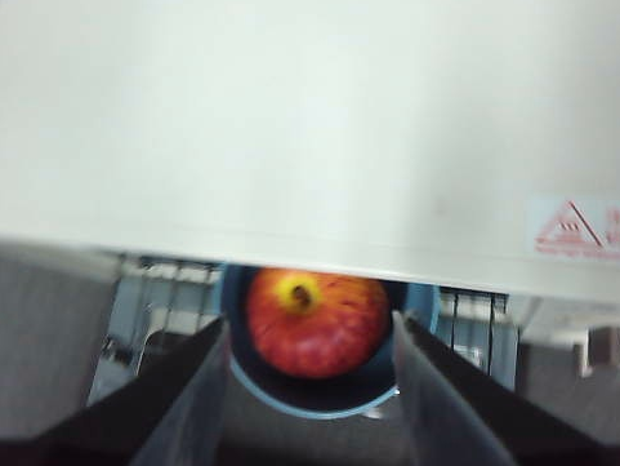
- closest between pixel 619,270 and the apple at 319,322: pixel 619,270
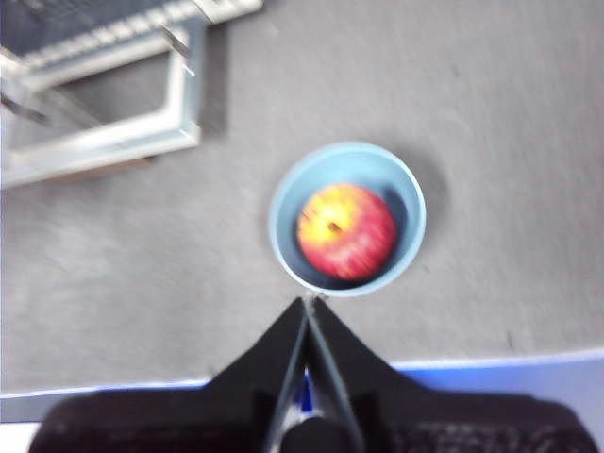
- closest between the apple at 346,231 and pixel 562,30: the apple at 346,231
